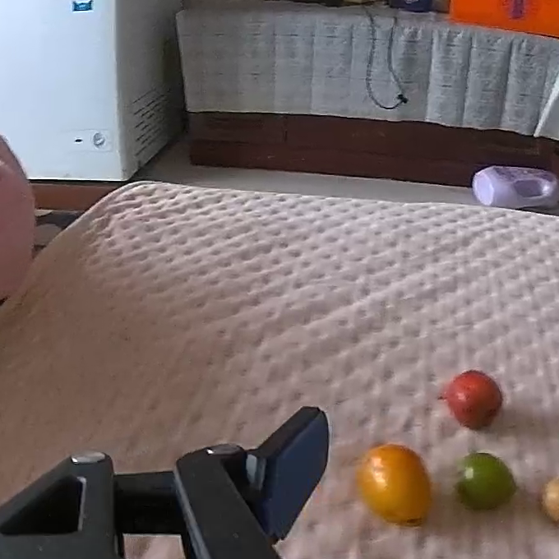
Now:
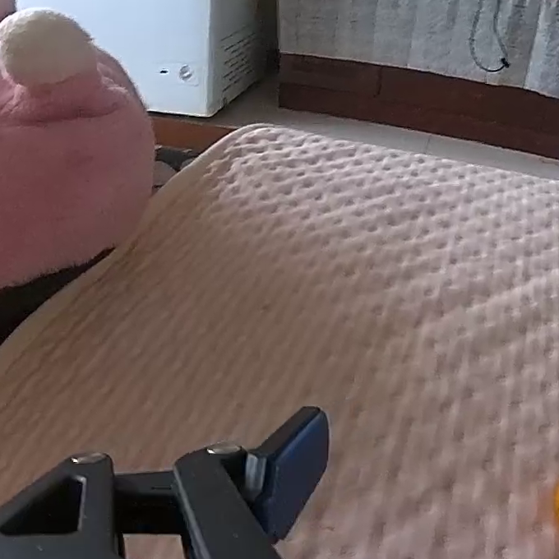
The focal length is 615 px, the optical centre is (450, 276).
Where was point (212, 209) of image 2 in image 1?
[91, 261]
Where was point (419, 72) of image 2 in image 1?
[322, 117]
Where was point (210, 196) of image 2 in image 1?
[89, 250]
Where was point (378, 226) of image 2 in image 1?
[233, 261]
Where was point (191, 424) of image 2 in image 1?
[60, 438]
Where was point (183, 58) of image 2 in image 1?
[95, 126]
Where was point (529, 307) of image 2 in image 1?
[364, 319]
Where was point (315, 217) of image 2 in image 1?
[178, 259]
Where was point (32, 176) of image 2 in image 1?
out of view
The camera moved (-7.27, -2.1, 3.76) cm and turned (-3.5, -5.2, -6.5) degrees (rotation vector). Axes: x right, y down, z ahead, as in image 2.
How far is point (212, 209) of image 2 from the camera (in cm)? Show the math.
In image 1: (91, 261)
Lens distortion: too large to triangulate
Depth by eye ≈ 41.8 cm
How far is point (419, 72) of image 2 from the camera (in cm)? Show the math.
In image 1: (322, 117)
Lens distortion: too large to triangulate
Depth by eye ≈ 174.9 cm
